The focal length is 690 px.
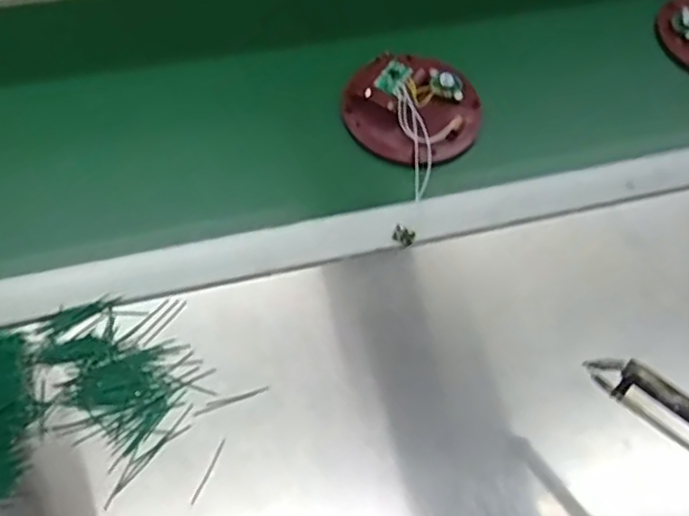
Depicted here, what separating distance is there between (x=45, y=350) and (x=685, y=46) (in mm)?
631

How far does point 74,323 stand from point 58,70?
0.438 m

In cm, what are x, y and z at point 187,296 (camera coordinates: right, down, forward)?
(-11.7, 2.9, 51.2)

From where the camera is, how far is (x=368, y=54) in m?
0.749

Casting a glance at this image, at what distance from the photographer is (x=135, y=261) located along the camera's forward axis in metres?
0.526

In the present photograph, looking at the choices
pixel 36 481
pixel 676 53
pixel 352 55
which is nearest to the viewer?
pixel 36 481

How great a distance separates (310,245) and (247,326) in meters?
0.084

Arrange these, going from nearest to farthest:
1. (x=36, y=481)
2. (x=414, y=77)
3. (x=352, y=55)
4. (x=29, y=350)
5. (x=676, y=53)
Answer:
1. (x=29, y=350)
2. (x=36, y=481)
3. (x=414, y=77)
4. (x=676, y=53)
5. (x=352, y=55)

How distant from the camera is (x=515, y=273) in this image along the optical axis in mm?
551

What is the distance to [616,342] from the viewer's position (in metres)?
0.534

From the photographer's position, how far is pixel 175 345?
1.611 feet

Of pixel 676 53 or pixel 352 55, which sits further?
pixel 352 55

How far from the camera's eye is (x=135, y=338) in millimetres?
493

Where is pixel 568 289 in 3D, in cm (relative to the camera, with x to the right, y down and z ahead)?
(17.5, 2.5, 54.1)

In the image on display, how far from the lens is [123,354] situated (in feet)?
1.592

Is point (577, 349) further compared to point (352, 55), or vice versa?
point (352, 55)

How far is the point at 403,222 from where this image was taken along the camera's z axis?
54.7 centimetres

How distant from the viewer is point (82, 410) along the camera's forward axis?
0.466m

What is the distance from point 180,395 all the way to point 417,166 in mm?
262

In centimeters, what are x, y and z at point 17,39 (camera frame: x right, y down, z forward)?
(-36.9, -24.6, 78.1)

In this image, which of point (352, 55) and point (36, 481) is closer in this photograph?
point (36, 481)

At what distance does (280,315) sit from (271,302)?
0.47 inches

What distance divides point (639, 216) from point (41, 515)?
0.533 m
